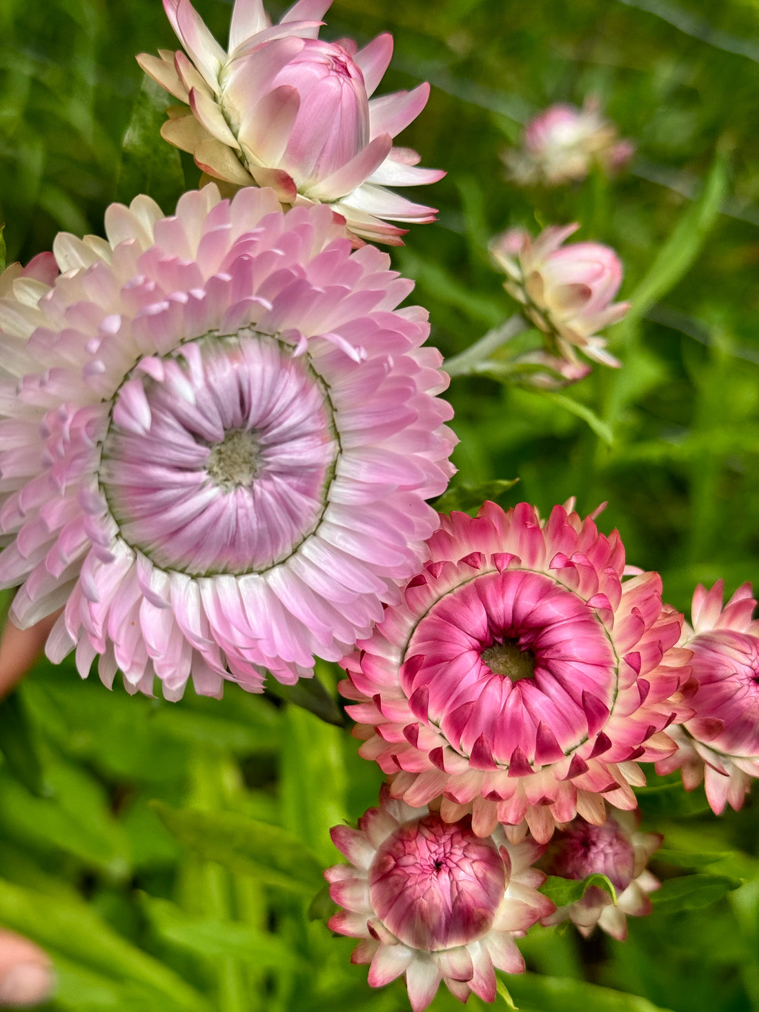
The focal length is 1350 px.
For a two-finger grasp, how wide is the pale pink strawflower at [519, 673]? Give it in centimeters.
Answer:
3.8 cm
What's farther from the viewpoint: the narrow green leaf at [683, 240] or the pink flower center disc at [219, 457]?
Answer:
the narrow green leaf
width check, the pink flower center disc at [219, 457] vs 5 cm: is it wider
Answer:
no
